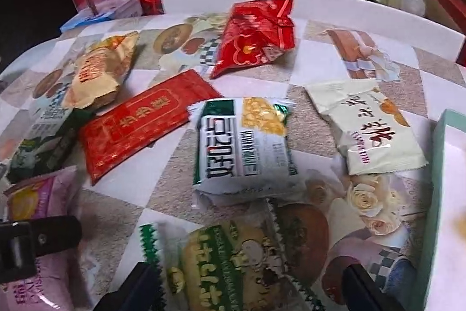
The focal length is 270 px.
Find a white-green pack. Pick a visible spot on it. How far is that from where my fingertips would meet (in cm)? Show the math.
Where the fingertips would meet: pixel (248, 265), depth ≈ 12.9 cm
White-green pack: pixel (245, 150), depth ≈ 14.3 cm
Forward = object depth - fingertip depth = 14.3 - 12.9 = 1.4 cm
Right of the fingertips ≈ -0.1 cm
Down from the fingertips ≈ -5.8 cm
Straight-line distance = sqrt(forward^2 + right^2 + down^2) = sqrt(1.4^2 + (-0.1)^2 + (-5.8)^2) = 6.0 cm
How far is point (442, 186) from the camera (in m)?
0.119
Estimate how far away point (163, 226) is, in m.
0.151
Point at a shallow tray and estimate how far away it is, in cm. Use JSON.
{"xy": [438, 198], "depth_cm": 11.8}
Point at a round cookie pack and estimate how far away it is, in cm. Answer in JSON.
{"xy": [224, 272], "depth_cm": 11.9}
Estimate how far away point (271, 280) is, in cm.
12.4
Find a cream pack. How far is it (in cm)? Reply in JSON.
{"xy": [371, 127], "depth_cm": 15.6}
